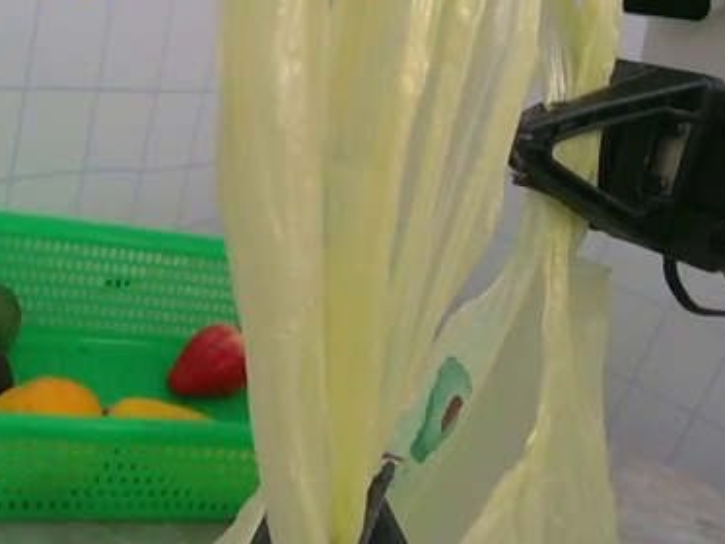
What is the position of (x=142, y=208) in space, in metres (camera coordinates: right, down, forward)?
(-0.219, -0.063, 0.747)

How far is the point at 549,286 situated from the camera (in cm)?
25.8

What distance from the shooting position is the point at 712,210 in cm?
28.8

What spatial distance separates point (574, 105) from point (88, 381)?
0.435 meters

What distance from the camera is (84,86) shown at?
2.031 ft

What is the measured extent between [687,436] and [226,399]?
47.2cm

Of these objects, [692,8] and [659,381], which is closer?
[692,8]

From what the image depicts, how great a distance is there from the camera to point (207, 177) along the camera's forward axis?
32.16 inches

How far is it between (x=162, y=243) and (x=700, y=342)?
1.702 feet

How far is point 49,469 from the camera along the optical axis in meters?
0.410

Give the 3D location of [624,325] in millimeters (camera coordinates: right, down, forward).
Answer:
(264, 53, 789)

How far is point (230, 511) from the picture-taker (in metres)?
0.479

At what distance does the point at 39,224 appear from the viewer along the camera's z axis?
1.894 feet

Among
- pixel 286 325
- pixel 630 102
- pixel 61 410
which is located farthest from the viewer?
pixel 61 410

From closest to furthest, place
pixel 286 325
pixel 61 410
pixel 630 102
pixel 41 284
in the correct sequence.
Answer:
1. pixel 286 325
2. pixel 630 102
3. pixel 61 410
4. pixel 41 284

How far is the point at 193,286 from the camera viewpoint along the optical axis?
0.634m

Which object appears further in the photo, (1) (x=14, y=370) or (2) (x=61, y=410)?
(1) (x=14, y=370)

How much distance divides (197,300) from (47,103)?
20.1 cm

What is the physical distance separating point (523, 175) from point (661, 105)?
56 mm

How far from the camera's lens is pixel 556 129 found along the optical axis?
0.853ft

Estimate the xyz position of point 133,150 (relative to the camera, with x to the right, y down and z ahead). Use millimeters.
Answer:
(-216, -114, 701)

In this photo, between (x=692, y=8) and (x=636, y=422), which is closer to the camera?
(x=692, y=8)

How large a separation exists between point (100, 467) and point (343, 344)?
14.96 inches
